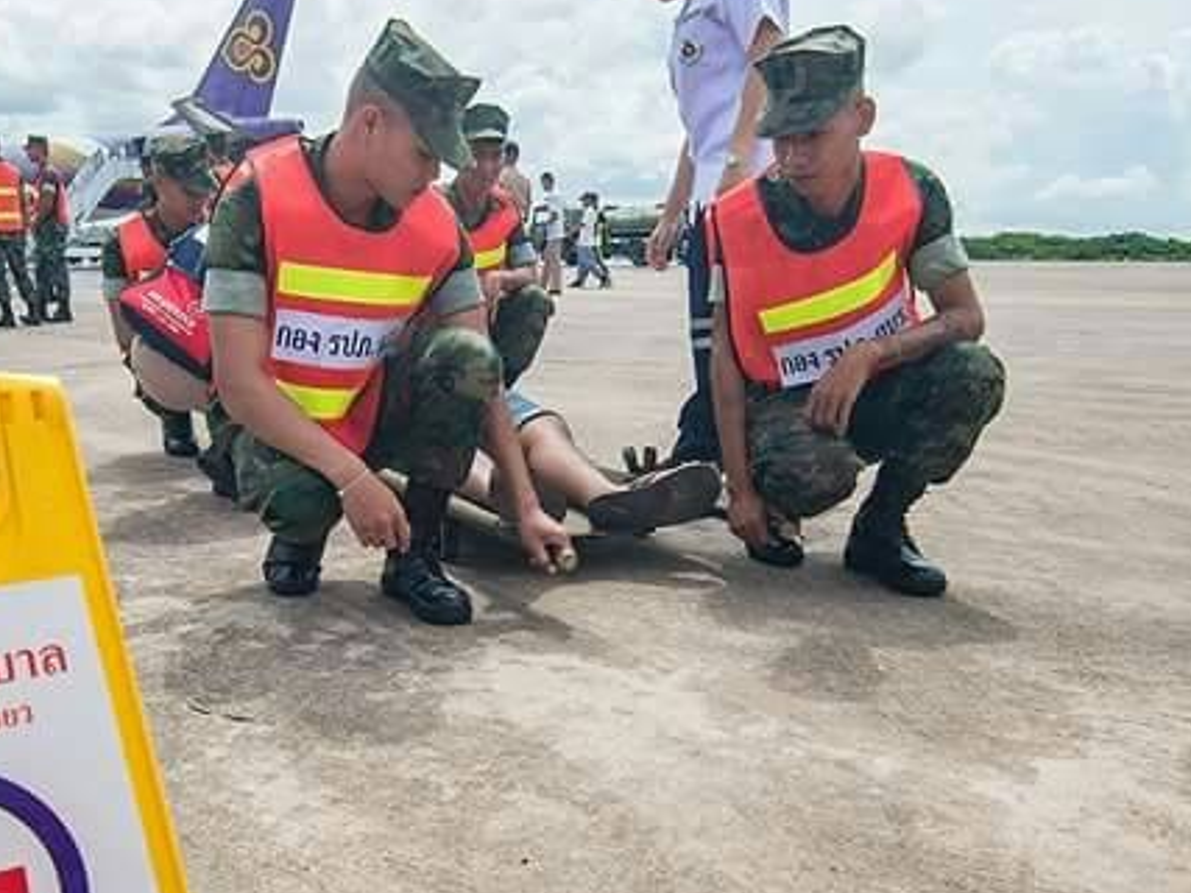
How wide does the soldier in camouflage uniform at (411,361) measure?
Maybe 1.7 ft.
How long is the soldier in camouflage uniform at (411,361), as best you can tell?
Roughly 3.7 ft.
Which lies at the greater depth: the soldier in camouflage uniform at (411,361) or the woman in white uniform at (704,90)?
the woman in white uniform
